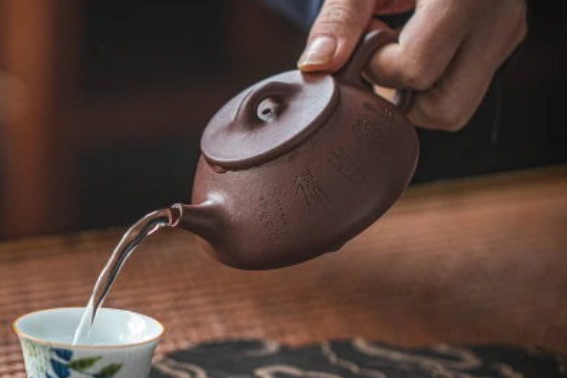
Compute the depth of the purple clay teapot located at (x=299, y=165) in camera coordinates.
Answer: 75.6 cm, roughly.
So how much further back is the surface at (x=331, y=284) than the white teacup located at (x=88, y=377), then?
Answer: Around 27.2 cm deeper.
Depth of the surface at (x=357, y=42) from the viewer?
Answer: It's roughly 81.4 cm from the lens.
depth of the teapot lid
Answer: The depth is 77.4 cm.
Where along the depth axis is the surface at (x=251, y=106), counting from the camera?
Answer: 77.1 cm or so.
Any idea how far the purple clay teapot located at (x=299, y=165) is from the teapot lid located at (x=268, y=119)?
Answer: Approximately 2.8 cm.
